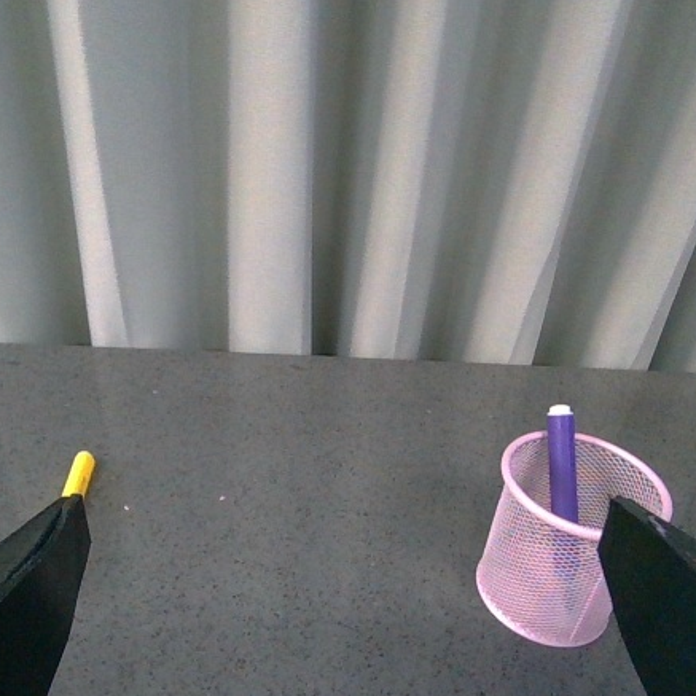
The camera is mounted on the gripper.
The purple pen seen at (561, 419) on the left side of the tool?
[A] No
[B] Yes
A
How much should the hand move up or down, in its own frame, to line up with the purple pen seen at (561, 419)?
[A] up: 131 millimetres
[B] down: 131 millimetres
B
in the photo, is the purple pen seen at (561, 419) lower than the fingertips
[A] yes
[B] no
B
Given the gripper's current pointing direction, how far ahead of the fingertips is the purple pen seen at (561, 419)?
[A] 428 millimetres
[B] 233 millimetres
B
